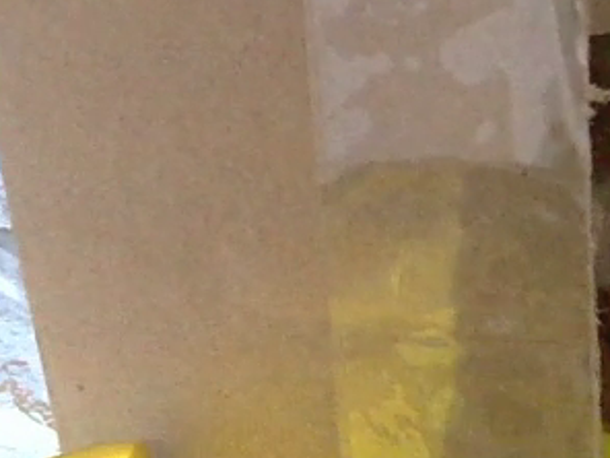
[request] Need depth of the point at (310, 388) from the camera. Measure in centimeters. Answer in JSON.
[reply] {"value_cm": 8.6}
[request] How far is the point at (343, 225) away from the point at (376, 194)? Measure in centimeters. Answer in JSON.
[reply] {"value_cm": 0.5}
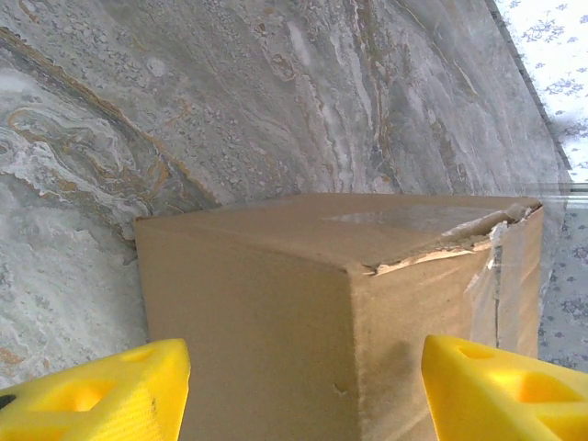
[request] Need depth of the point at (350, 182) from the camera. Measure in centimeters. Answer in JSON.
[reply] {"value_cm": 32.0}
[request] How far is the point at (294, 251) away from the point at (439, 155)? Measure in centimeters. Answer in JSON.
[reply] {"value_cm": 35.7}
